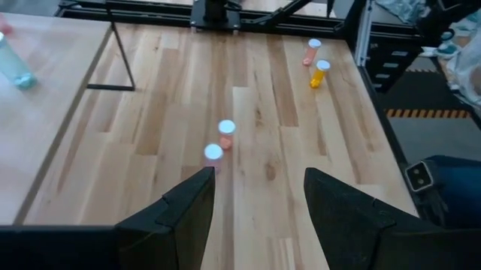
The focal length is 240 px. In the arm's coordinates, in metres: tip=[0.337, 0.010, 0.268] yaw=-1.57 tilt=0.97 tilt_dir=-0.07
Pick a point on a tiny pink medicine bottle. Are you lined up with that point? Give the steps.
Tiny pink medicine bottle: pixel (226, 124)
Going straight down, the gripper lands at: (231, 266)
Offset right in the picture ≈ -0.016 m
Offset up in the picture ≈ 0.199 m
Picture right, in the arm's axes = (cos(yaw), sin(yaw)) = (cos(-1.57), sin(-1.57)) = (0.001, -1.000)
Picture up, in the arm's axes = (-sin(yaw), cos(yaw)) = (1.000, 0.001)
Move = offset right × picture right + offset up × picture up = -0.016 × (0.001, -1.000) + 0.199 × (1.000, 0.001) = (0.199, 0.016) m
Goal = tip + move = (0.337, 0.010) + (0.199, 0.016) = (0.536, 0.026) m
Length of the move = √(0.199² + 0.016²) = 0.200 m
Lined up (within 0.02 m)? 0.200 ≥ 0.02, so no
